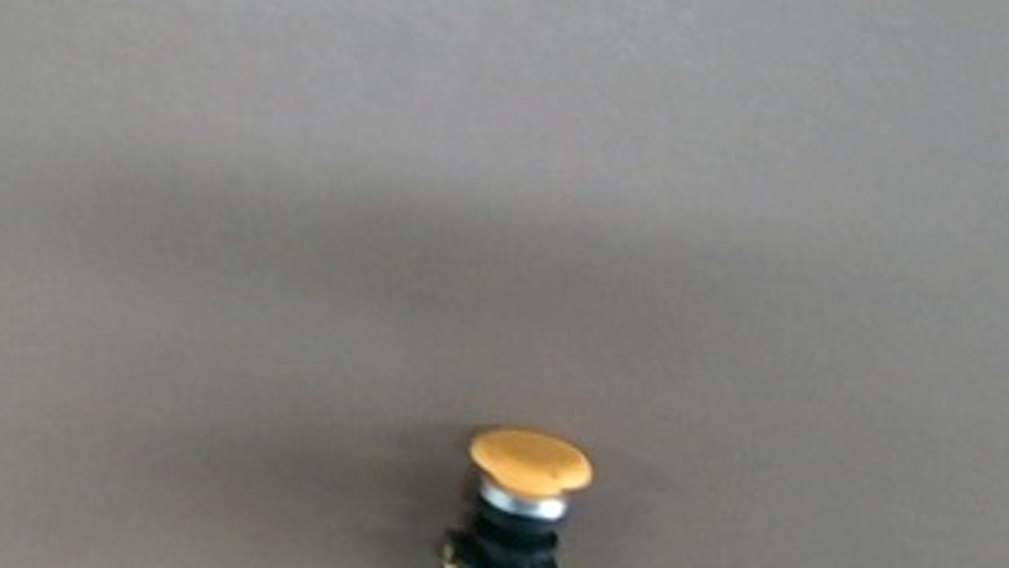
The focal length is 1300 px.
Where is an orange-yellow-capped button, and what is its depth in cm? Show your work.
Location: (526, 466)
Endpoints: (473, 447), (587, 485)
Apparent size = √((587 - 473)² + (485 - 447)²) = 120 px
Real size ≈ 3.8 cm
Depth = focal length × real size / apparent size = 1300 × 3.8 / 120 = 41.2 cm
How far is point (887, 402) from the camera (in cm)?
42.3
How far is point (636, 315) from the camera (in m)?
0.425
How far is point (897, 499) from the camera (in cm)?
42.9
